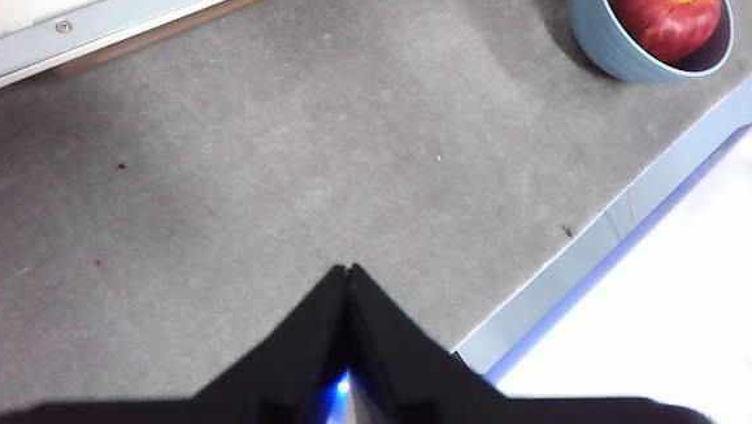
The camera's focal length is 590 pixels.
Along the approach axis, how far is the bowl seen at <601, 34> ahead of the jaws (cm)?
29.9 cm
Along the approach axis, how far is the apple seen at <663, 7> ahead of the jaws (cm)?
30.3 cm
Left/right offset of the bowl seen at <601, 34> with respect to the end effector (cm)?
17.1 cm to the right
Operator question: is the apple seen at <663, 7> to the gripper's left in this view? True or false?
false
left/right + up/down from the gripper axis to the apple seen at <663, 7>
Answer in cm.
21.0 cm to the right, then 3.1 cm up
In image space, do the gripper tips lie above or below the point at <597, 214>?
below
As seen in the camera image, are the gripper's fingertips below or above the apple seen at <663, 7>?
below
